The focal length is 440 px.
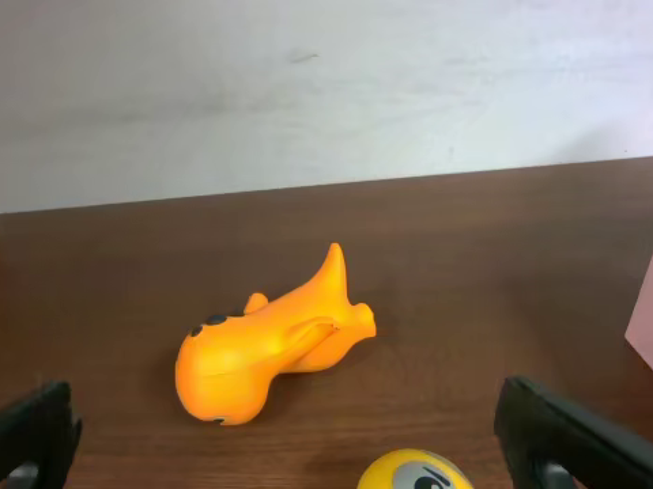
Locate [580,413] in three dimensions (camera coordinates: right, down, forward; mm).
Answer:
(42, 28, 77)

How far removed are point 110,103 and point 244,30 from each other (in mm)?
208

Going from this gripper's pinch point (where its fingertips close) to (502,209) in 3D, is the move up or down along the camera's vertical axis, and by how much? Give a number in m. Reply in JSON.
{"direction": "up", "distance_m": 0.073}

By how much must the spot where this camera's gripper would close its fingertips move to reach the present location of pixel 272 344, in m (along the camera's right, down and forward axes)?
(-0.026, 0.029, 0.182)

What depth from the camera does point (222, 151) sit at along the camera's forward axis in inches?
23.87

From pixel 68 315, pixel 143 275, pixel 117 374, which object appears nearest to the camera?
pixel 117 374

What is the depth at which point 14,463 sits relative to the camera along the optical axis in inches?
2.76

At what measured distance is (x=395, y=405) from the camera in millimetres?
297

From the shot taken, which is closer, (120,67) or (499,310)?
(499,310)

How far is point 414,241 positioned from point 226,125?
0.298 m

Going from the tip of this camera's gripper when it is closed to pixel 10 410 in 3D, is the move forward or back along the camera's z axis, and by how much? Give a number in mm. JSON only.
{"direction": "back", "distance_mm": 23}

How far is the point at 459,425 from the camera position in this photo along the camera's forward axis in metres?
0.280

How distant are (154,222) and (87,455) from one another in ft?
1.160

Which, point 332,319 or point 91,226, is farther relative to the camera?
point 91,226

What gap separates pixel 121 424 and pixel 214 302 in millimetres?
141

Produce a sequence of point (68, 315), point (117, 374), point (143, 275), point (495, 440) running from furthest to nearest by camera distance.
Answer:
point (143, 275)
point (68, 315)
point (117, 374)
point (495, 440)

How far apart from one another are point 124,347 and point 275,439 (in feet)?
0.555

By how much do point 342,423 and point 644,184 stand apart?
47.6cm

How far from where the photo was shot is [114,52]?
544 mm

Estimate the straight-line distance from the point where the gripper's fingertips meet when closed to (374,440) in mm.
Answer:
204

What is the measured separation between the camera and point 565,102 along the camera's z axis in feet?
1.879

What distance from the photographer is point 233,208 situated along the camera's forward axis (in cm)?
58.8

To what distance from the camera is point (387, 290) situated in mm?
405

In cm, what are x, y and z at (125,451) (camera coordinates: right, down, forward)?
(-13.1, 13.6, 27.8)

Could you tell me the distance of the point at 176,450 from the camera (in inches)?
10.90

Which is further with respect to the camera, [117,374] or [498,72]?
[498,72]

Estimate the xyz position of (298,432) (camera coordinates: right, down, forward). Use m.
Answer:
(-0.018, 0.121, 0.282)
